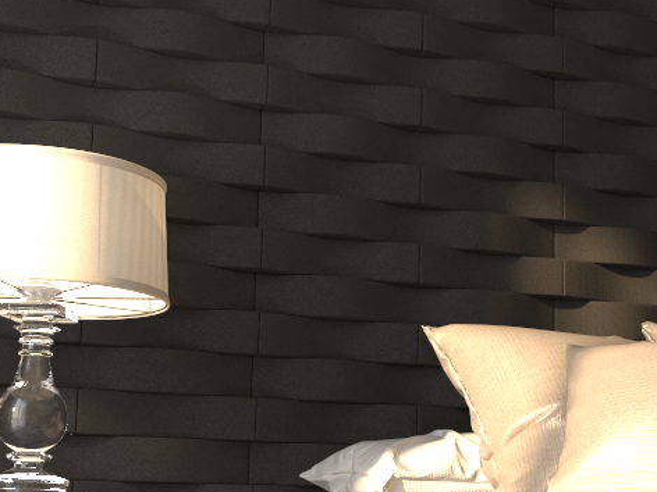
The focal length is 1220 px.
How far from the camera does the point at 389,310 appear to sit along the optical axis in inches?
117

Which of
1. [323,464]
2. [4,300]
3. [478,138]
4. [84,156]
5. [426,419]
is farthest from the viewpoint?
[478,138]

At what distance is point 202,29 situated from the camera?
2.93 metres

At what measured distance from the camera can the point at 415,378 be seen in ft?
9.79

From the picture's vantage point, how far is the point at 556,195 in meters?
3.16

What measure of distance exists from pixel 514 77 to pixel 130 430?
1.34m

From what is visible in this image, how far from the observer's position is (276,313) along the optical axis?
2895 millimetres

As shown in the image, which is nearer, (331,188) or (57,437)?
(57,437)

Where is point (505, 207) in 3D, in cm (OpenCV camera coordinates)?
(46, -10, 314)

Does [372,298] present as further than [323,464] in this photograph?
Yes

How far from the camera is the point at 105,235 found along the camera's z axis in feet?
6.82

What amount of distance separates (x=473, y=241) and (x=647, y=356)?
98 cm

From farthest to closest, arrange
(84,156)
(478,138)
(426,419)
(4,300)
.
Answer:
(478,138) > (426,419) > (4,300) > (84,156)

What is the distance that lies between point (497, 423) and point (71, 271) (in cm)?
88

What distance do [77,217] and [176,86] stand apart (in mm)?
927

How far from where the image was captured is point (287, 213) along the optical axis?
116 inches

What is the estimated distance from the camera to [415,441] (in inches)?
99.8

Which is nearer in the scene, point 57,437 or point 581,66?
point 57,437

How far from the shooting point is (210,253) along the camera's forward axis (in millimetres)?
2858

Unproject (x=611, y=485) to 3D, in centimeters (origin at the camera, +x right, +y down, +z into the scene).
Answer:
(46, 39, 197)

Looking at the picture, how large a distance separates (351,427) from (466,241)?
21.9 inches

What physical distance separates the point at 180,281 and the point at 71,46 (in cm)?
58

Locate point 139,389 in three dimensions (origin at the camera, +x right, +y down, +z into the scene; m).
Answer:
(-0.42, 0.32, 2.73)
